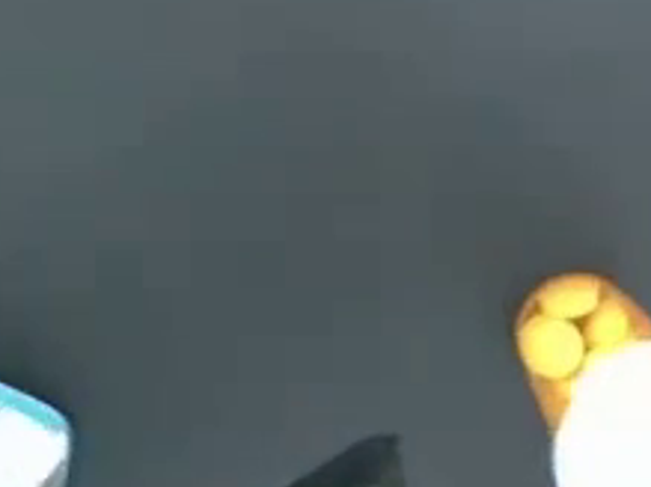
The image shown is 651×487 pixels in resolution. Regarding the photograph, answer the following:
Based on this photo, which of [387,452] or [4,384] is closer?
[387,452]

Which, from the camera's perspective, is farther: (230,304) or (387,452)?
(230,304)

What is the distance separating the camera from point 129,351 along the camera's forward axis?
17.9 centimetres

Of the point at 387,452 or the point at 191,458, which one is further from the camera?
the point at 191,458

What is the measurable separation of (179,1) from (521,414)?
0.307ft

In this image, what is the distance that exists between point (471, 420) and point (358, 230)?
0.042 meters

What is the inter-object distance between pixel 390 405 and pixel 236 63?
6.6 centimetres

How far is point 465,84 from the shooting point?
16.5 cm

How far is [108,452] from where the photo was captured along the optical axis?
0.603 feet

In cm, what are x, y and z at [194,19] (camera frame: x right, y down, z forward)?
(-2.0, -3.6, 16.6)

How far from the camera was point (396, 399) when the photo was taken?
179 millimetres

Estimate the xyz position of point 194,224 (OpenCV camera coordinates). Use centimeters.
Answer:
(-2.1, -0.3, 17.3)

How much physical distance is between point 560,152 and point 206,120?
6.0 centimetres

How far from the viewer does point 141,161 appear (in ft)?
0.564

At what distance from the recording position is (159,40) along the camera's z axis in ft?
0.549

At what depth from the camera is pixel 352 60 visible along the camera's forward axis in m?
0.166

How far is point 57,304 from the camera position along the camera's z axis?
0.584 ft

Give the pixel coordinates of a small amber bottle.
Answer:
(643, 446)
